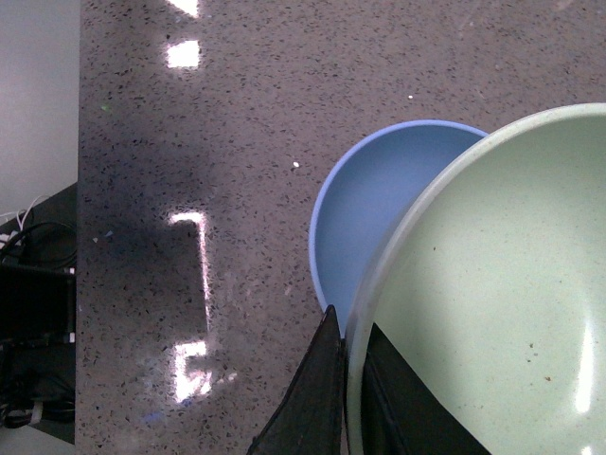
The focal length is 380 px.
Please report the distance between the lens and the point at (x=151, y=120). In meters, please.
Roughly 0.233 m from the viewpoint.
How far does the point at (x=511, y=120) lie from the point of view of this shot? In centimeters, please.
I'd estimate 26.6 cm.
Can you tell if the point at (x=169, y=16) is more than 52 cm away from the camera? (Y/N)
N
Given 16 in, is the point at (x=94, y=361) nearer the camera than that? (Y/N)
Y
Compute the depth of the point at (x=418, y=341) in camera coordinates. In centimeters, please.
Approximately 11.9 cm.
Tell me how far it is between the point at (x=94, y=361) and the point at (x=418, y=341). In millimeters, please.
approx 174 mm
